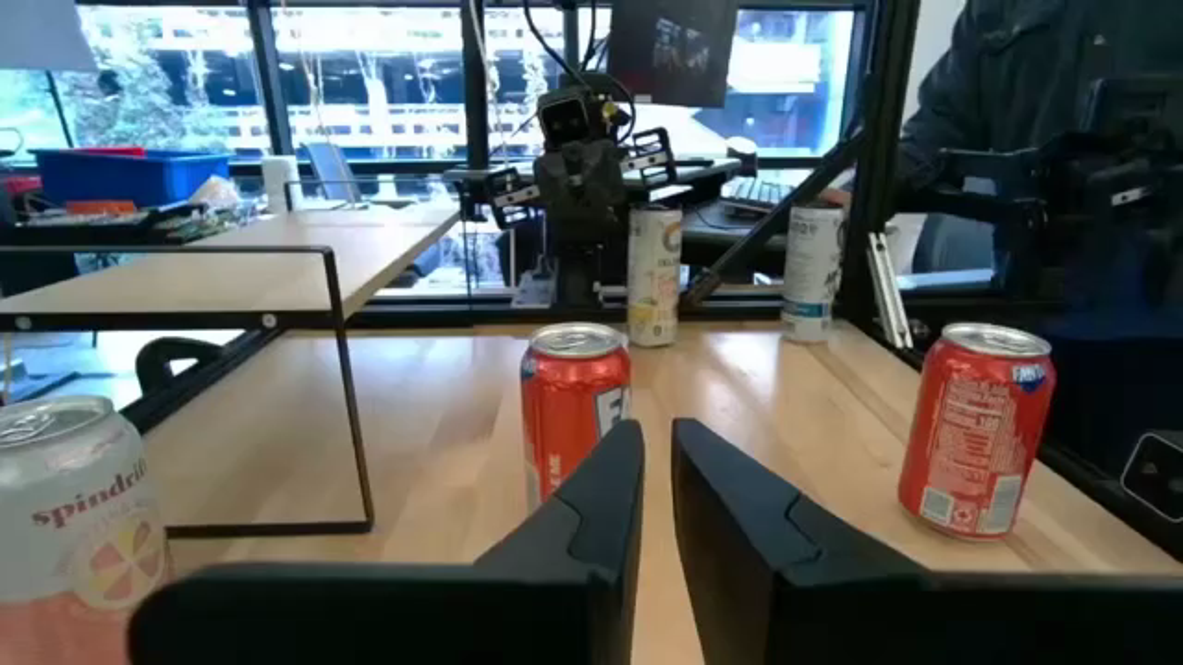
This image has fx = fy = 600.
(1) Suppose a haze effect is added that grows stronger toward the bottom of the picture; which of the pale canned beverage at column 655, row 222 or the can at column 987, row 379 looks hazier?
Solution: The can.
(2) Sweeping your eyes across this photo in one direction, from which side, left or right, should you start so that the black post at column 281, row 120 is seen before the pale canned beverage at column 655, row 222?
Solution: Left.
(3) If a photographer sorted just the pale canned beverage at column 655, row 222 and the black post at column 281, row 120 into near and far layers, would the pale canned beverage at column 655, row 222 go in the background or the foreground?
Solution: The foreground.
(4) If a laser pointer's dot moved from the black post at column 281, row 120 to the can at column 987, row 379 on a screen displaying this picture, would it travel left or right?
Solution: Right.
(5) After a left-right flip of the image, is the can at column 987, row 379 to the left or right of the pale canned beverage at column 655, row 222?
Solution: Left.
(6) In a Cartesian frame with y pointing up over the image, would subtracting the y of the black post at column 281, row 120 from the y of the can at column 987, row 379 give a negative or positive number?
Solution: Negative.
